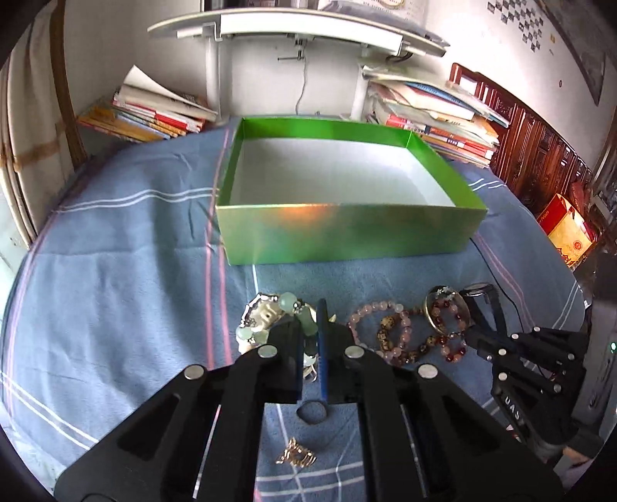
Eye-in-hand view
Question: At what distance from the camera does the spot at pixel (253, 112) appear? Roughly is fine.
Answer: approximately 54 cm

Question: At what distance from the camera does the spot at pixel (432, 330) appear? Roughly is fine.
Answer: approximately 19 cm

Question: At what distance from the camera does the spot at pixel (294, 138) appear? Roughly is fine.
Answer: approximately 33 cm

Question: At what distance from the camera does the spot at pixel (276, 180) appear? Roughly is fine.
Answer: approximately 31 cm

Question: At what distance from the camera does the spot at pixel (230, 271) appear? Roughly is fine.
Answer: approximately 22 cm

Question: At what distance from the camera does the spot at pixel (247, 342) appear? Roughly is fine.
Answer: approximately 14 cm

